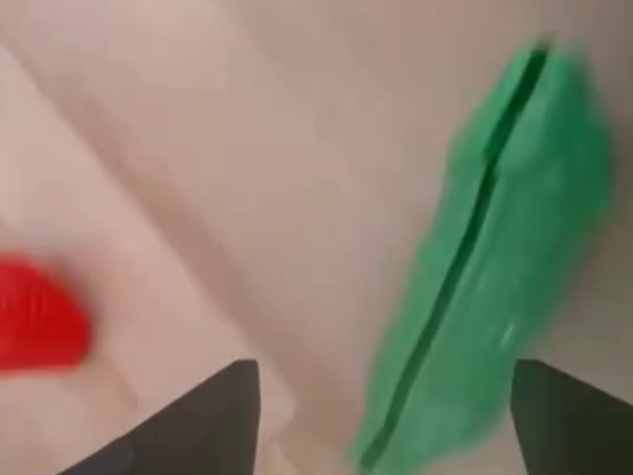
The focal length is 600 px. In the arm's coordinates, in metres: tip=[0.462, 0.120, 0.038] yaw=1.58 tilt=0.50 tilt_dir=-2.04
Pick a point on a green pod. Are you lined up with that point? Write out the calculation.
Green pod: pixel (490, 255)
Spot straight below the gripper: (423, 356)
Error right in the picture ≈ 0.012 m
Error up in the picture ≈ 0.022 m
Picture right, in the arm's axes = (cos(yaw), sin(yaw)) = (cos(1.58), sin(1.58)) = (-0.009, 1.000)
Picture up, in the arm's axes = (-sin(yaw), cos(yaw)) = (-1.000, -0.009)
Move = error right * picture right + error up * picture up = 0.012 * (-0.009, 1.000) + 0.022 * (-1.000, -0.009) = (-0.022, 0.012) m
Goal = tip + move = (0.462, 0.120) + (-0.022, 0.012) = (0.440, 0.132) m
Distance to move = sqrt((-0.022)^2 + 0.012^2) = 0.025 m
Lined up (within 0.02 m)? 0.025 >= 0.02, so no
